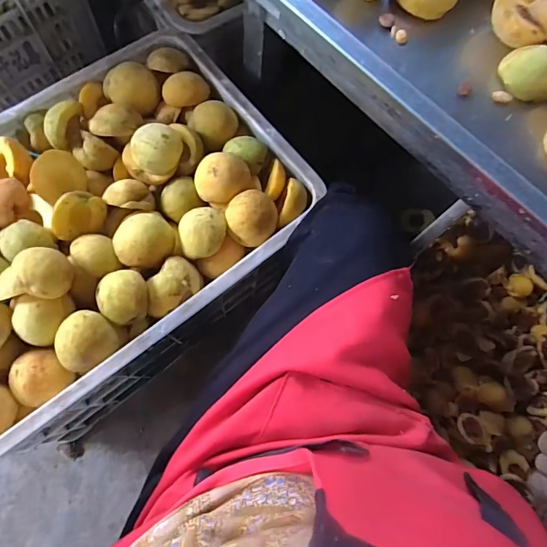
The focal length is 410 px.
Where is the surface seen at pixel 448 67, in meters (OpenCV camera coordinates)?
(0.186, -0.219, 0.429)

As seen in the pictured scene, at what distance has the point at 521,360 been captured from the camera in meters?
0.53

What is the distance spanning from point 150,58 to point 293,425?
0.53m

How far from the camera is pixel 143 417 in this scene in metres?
0.70

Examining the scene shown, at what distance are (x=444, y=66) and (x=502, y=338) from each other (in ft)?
1.11

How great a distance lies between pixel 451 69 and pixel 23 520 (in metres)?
0.85

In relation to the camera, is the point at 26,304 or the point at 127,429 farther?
the point at 127,429

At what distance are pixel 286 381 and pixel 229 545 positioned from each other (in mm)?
170

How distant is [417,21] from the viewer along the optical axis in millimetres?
440

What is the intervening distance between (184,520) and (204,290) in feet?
0.88

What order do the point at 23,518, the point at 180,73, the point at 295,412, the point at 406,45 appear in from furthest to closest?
the point at 23,518
the point at 180,73
the point at 406,45
the point at 295,412

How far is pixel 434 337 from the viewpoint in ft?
1.76

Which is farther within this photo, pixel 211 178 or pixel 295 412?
pixel 211 178

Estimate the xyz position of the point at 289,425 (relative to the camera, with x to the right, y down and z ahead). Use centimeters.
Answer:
(1.2, 11.9, 33.1)

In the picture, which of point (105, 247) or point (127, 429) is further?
point (127, 429)

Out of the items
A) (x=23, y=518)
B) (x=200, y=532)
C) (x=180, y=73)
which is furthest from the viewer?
(x=23, y=518)

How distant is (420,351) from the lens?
20.84 inches

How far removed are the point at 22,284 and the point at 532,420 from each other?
23.82 inches

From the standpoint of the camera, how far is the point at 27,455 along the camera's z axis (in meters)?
0.68

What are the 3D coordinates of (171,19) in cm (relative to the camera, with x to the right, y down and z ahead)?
(-15.0, -37.3, 57.6)

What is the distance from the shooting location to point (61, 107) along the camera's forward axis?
0.51m

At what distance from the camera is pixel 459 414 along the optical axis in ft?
1.65

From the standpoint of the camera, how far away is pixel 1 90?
749mm
